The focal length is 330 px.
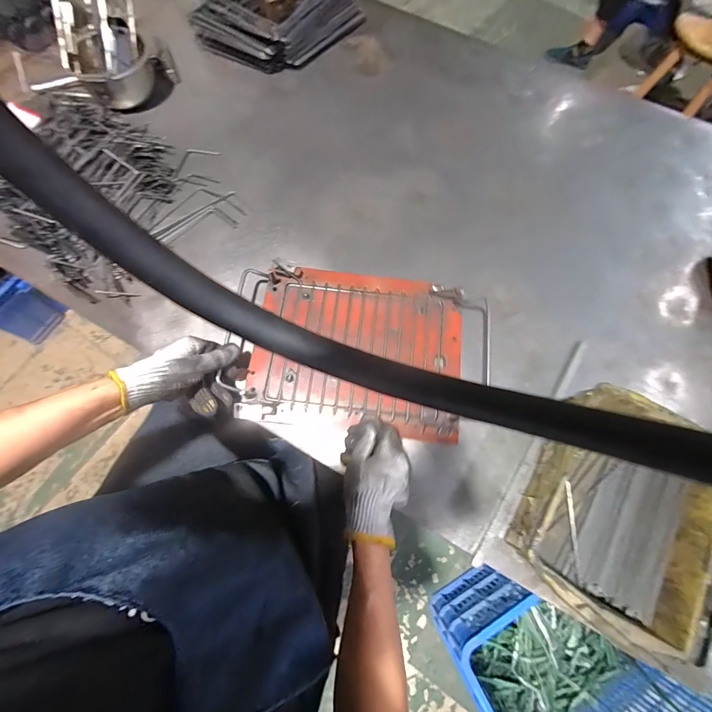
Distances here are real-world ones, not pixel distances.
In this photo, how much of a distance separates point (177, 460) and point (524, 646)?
1.012 meters

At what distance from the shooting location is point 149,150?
0.587 meters

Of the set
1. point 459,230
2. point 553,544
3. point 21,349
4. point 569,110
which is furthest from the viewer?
point 21,349

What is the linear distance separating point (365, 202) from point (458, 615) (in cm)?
98.9

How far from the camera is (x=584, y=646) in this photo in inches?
35.69

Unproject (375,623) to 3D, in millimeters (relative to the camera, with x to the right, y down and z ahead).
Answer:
(19, 264, 325)

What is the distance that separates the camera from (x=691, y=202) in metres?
0.600

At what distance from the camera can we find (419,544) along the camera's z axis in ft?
3.376

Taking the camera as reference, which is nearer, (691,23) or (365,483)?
(365,483)

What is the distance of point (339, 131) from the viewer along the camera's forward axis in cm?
63.3

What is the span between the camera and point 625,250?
56.0 cm

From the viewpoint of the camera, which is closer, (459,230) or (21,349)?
(459,230)

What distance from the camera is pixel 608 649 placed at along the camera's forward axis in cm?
88.1

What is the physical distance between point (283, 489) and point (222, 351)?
263 millimetres

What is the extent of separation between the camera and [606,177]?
596 mm

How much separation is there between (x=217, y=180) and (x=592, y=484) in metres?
0.751

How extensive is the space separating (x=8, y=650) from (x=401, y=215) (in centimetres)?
61.4

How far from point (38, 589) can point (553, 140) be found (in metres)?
0.891

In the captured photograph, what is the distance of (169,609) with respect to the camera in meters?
0.219

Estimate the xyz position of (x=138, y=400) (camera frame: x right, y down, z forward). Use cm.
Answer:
(-24.4, 4.9, 36.8)

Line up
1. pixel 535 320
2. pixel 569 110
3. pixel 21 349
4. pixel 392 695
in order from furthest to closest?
pixel 21 349, pixel 569 110, pixel 535 320, pixel 392 695

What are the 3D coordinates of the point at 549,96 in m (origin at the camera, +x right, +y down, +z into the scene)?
(0.408, -0.546, 0.695)
